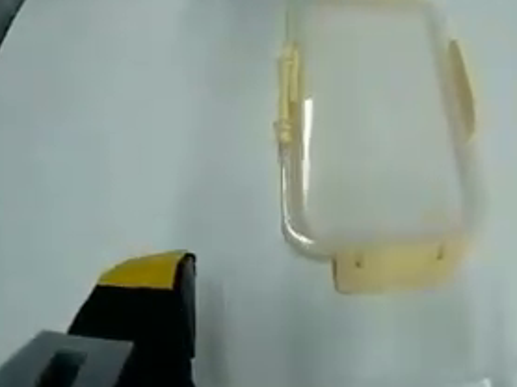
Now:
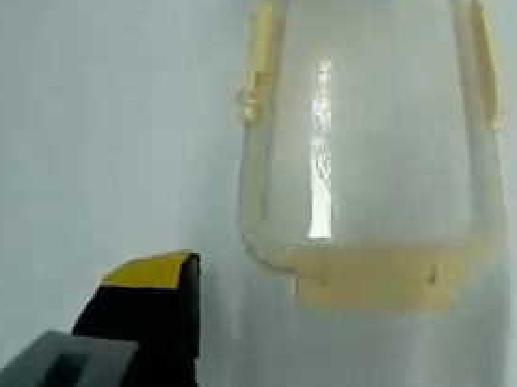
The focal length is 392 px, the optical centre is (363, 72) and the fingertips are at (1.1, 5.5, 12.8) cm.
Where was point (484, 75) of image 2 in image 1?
[464, 99]
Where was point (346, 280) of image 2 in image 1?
[373, 262]
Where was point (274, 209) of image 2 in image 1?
[307, 208]
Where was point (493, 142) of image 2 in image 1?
[474, 149]
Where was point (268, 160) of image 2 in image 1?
[301, 170]
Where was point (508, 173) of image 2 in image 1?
[487, 173]
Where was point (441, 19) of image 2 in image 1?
[424, 57]
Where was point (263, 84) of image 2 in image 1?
[295, 112]
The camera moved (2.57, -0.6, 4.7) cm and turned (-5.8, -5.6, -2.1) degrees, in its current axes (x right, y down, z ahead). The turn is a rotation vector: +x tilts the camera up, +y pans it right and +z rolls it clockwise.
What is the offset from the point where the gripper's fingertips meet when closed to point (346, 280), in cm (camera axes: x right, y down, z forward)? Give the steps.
In image 1: (373, 262)
Lens distortion: large, but it has little effect on this depth
With the camera's turn undone = (373, 262) rotated by (5.8, 5.6, 2.1) degrees = (404, 217)
Disparity in y = 217 - 280 = -63 px
Pixels from centre = 217 - 72 = 145 px
Depth = (focal length * move down - pixels from centre * move ahead) / disparity = (392 * (-0.6) - 145 * 4.7) / (-63) = (-235.2 - 681.5) / (-63) = -916.7 / (-63) = 14.6 cm
Right of the camera: about -0.7 cm
Down from the camera: about 8.6 cm
Offset = (right, down, depth) - fingertips = (-0.7, 8.6, 14.6) - (1.1, 5.5, 12.8) = (-1.8, 3.1, 1.8) cm
Between the fingers? no
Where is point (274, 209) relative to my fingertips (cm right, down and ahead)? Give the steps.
In image 1: (307, 208)
Lens distortion: small
With the camera's turn undone = (307, 208) rotated by (5.8, 5.6, 2.1) degrees = (343, 162)
Disparity in x = 343 - 274 = 69 px
Pixels from centre = 343 - 363 = -20 px
Depth = (focal length * move right - pixels from centre * move ahead) / disparity = (392 * 2.57 - (-20) * 4.7) / 69 = (1007.44 - (-94)) / 69 = 1101.44 / 69 = 16.0 cm
Right of the camera: about -3.9 cm
Down from the camera: about 5.9 cm
Offset = (right, down, depth) - fingertips = (-3.9, 5.9, 16.0) - (1.1, 5.5, 12.8) = (-5.0, 0.4, 3.2) cm
Between the fingers? no
